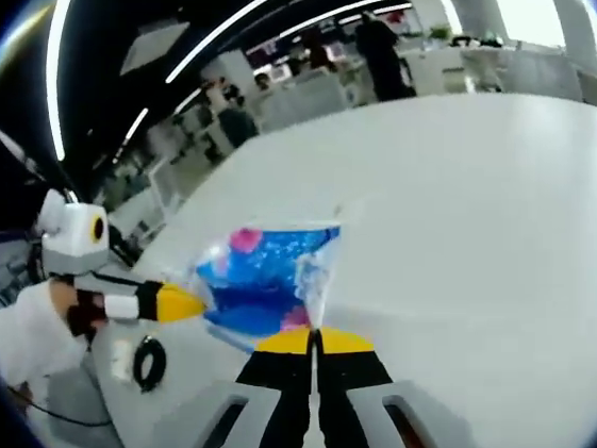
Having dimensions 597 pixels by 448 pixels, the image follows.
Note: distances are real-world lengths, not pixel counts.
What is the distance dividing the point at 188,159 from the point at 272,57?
2.776m

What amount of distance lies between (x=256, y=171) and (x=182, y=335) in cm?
50.5

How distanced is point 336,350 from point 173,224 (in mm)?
799

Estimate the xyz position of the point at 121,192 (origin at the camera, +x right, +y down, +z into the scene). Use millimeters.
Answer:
(-3953, -723, 3855)

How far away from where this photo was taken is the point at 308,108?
3.054 ft

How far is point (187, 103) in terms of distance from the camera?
12.335ft

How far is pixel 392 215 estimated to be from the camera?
30.3 cm

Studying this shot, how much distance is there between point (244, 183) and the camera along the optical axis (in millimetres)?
646

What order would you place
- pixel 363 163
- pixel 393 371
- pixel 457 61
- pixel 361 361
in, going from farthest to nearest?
pixel 457 61, pixel 363 163, pixel 393 371, pixel 361 361

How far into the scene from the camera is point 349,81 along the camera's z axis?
2295 millimetres

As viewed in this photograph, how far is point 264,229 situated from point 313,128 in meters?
0.499

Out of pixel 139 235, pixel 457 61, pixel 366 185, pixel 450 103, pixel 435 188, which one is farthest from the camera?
pixel 457 61

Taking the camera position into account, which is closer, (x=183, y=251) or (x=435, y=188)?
(x=435, y=188)

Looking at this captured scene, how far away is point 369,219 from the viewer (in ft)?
1.042

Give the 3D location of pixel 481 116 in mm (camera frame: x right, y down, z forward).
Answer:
(454, -275, 376)

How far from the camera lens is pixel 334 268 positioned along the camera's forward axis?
0.282 m

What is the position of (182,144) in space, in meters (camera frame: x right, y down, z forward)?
(-2.513, -1.719, 4.189)

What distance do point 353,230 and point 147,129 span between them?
5213 mm

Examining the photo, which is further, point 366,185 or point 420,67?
point 420,67

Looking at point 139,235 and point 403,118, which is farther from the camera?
point 139,235

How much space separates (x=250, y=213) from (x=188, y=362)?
33.2 centimetres

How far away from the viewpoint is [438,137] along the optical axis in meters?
0.388

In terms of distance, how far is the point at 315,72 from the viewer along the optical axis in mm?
1944
